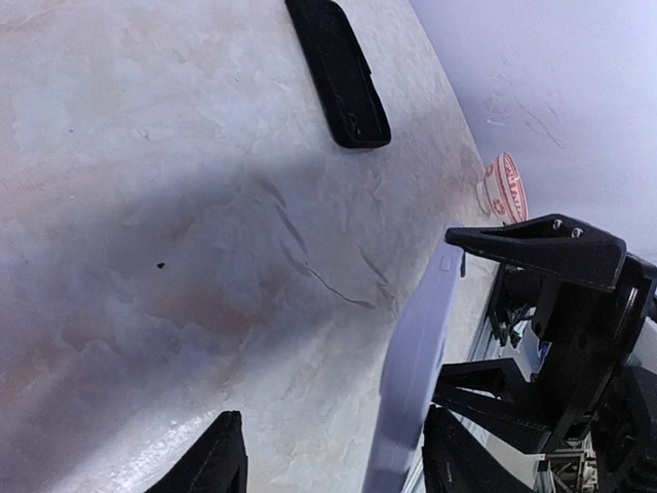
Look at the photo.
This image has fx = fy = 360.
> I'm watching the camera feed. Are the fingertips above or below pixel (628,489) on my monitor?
Above.
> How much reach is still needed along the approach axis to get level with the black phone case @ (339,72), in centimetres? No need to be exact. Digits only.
25
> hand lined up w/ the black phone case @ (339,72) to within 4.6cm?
No.
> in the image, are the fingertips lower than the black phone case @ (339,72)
Yes.
